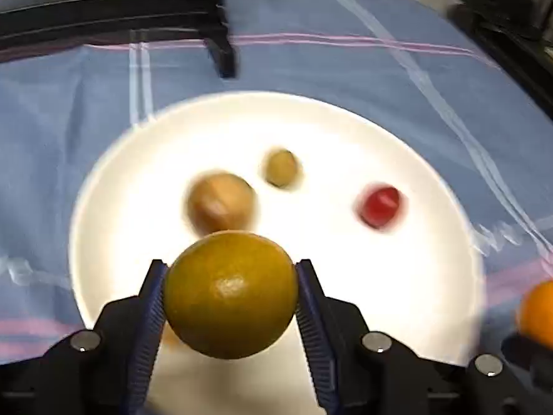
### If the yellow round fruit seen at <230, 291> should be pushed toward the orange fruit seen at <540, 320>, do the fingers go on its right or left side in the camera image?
Left

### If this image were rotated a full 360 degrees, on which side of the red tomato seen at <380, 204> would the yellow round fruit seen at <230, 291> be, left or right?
Left

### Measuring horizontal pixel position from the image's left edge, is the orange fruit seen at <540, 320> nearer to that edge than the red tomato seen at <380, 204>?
No

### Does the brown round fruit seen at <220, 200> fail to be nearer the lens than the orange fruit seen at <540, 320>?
Yes

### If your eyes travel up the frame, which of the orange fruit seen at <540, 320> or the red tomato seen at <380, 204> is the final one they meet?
The red tomato

